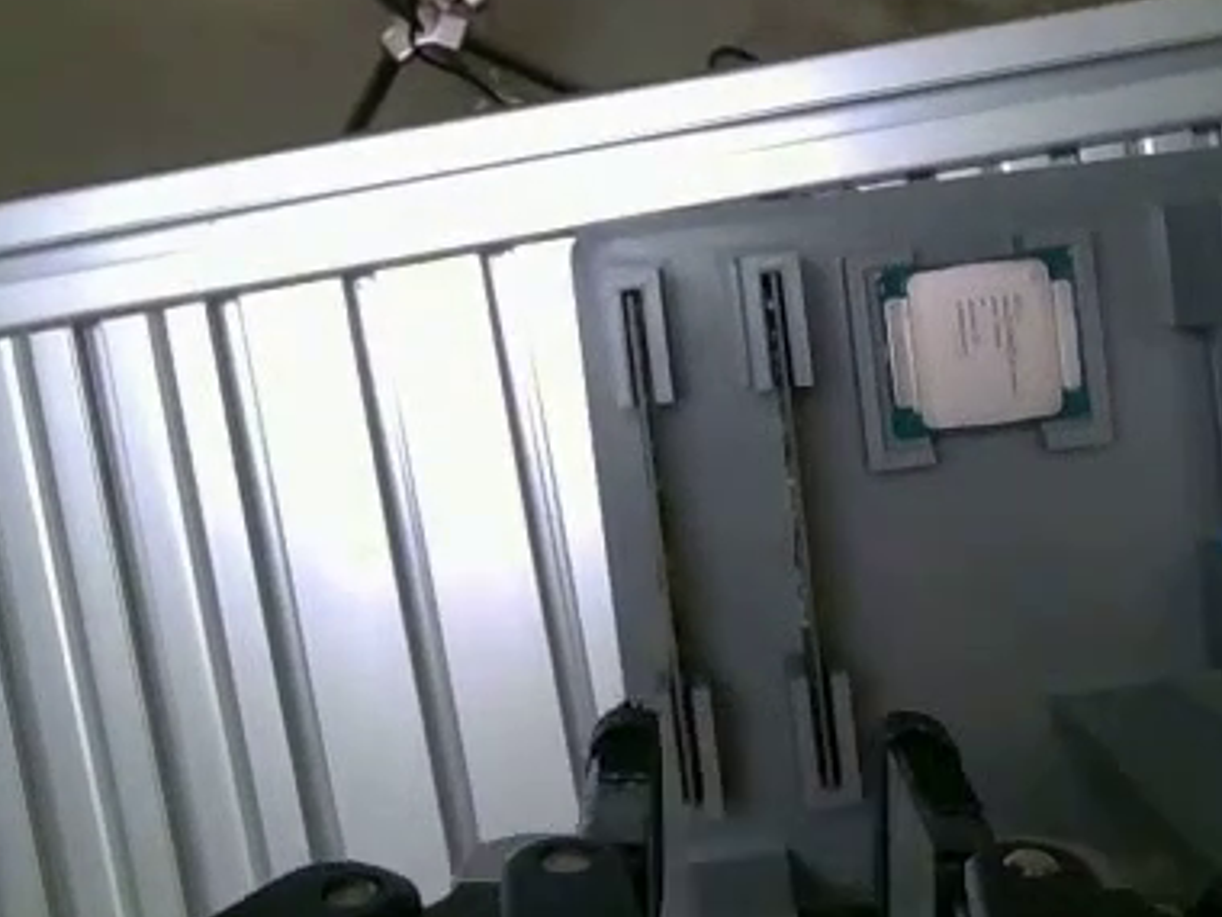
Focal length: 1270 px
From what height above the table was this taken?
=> 35.2 cm
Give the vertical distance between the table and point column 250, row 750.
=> 0.0 cm
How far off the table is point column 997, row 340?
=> 2.3 cm
